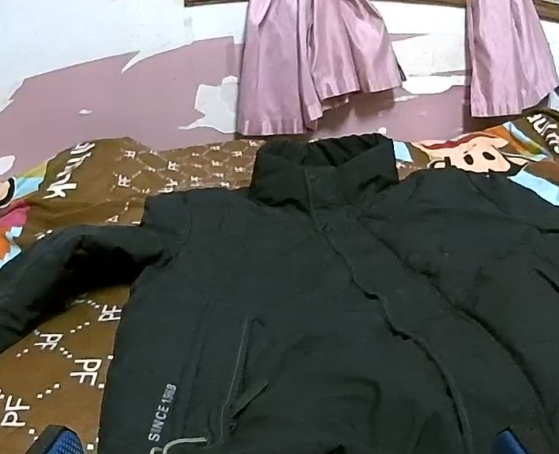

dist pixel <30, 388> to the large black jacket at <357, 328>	27.5 centimetres
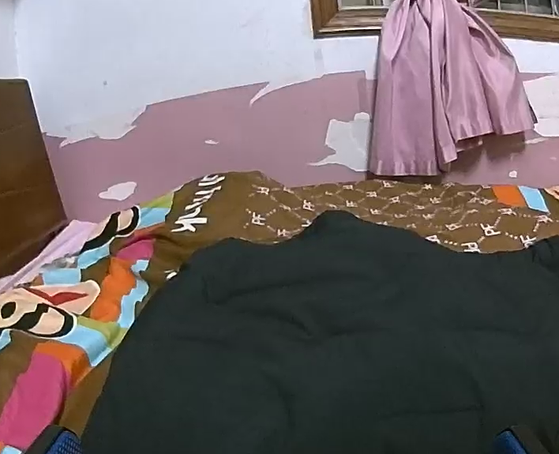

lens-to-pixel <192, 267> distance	44.3 centimetres
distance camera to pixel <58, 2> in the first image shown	121.5 centimetres
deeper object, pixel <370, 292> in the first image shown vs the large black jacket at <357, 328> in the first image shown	pixel <370, 292> in the first image shown
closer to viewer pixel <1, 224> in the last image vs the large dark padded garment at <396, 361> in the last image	the large dark padded garment at <396, 361> in the last image
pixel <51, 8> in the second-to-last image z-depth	121.6 centimetres
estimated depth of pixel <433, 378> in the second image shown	28.8 centimetres
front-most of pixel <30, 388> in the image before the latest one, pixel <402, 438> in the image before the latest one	pixel <402, 438> in the image before the latest one
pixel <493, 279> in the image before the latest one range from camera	41.2 centimetres
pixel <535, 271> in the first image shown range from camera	45.1 centimetres
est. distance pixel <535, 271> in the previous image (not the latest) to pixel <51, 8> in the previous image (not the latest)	139.6 centimetres
